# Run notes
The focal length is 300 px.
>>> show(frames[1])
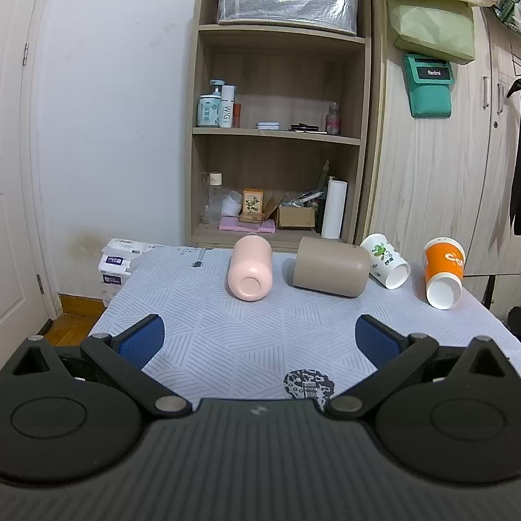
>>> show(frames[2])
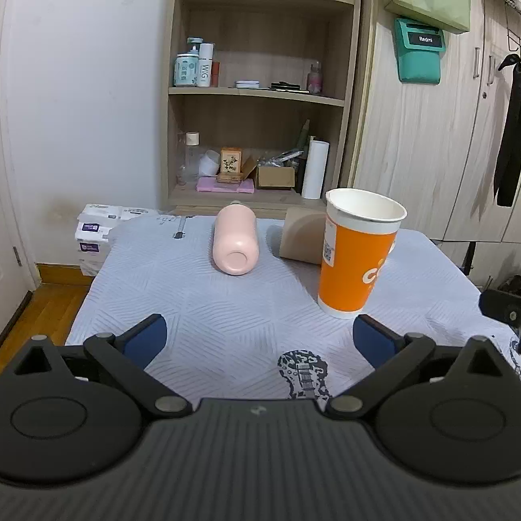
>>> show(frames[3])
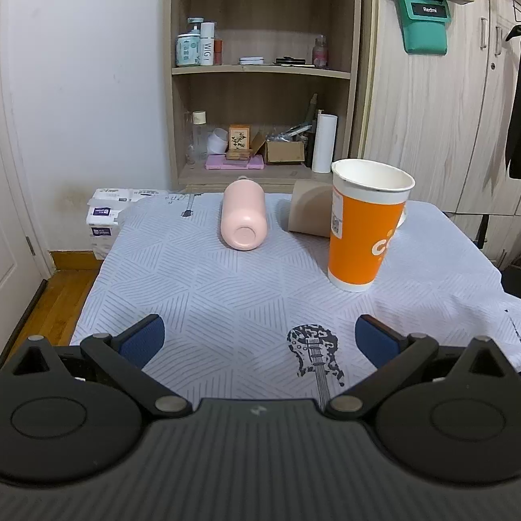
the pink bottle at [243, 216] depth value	14.3 inches
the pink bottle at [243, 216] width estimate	2.3 inches
